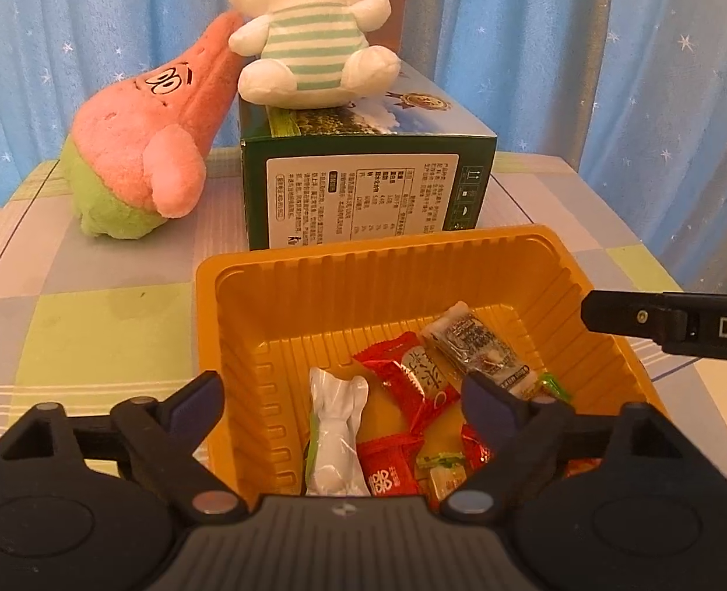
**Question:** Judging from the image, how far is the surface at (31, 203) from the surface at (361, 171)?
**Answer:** approx. 401 millimetres

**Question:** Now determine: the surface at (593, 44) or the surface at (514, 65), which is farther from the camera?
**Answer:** the surface at (514, 65)

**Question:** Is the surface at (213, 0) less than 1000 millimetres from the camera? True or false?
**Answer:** true

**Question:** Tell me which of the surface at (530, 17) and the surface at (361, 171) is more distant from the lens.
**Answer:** the surface at (530, 17)

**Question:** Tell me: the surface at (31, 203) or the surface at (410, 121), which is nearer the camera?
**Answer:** the surface at (410, 121)

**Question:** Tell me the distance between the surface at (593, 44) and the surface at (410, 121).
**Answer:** approx. 386 millimetres

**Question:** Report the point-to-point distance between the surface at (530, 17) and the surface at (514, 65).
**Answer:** approx. 88 millimetres

